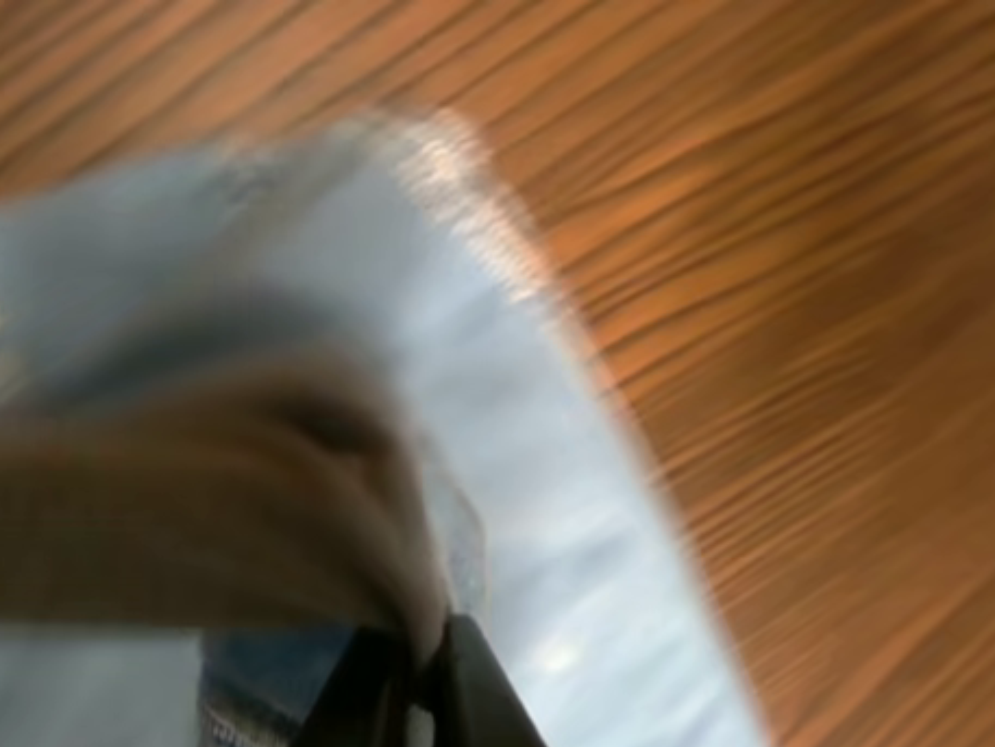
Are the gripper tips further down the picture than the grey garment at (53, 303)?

yes

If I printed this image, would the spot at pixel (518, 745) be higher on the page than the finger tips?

no

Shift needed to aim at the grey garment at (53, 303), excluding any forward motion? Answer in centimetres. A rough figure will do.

8 left; 3 up

